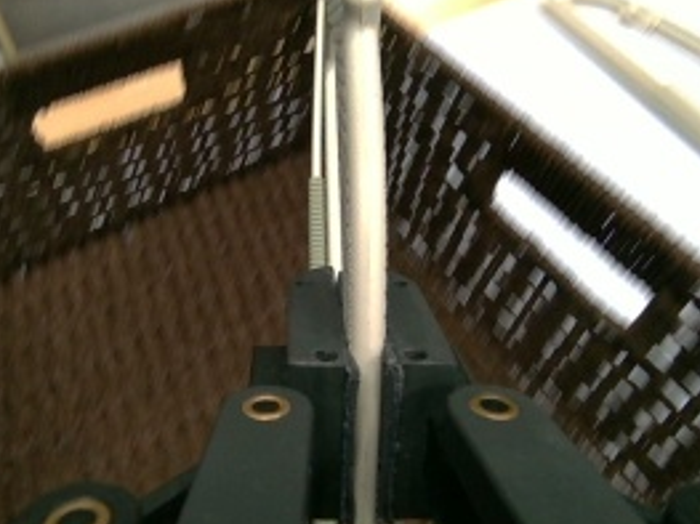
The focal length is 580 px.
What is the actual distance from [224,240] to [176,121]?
0.07 meters

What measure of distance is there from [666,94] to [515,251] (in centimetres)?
26.4

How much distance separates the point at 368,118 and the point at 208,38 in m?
0.24

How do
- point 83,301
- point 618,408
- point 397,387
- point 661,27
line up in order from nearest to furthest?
point 397,387
point 618,408
point 83,301
point 661,27

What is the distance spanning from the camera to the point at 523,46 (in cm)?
47.6

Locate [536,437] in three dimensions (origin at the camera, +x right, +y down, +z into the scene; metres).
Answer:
(0.020, 0.019, 0.065)

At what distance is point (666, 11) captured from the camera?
52.0 cm

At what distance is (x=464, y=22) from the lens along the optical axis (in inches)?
19.38

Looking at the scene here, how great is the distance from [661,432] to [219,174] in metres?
0.26

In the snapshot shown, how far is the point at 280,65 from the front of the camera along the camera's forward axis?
325 mm

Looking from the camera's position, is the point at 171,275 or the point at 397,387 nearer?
the point at 397,387

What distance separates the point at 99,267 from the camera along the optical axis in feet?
1.02

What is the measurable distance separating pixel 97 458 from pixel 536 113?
1.185ft

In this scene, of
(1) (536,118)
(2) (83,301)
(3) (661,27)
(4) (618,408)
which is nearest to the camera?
(4) (618,408)

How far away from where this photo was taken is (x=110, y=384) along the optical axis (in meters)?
0.27

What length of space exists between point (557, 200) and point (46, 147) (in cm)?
23.4

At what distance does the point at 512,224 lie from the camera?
266 millimetres

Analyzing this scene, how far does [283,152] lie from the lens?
14.71 inches

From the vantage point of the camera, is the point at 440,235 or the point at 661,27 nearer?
the point at 440,235

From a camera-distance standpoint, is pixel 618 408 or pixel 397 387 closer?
pixel 397 387

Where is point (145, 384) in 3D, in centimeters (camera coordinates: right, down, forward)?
(-10.1, 6.0, 27.2)

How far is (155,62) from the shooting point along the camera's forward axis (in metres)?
0.28

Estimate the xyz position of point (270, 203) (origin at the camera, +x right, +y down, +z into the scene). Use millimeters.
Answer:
(-49, -36, 349)
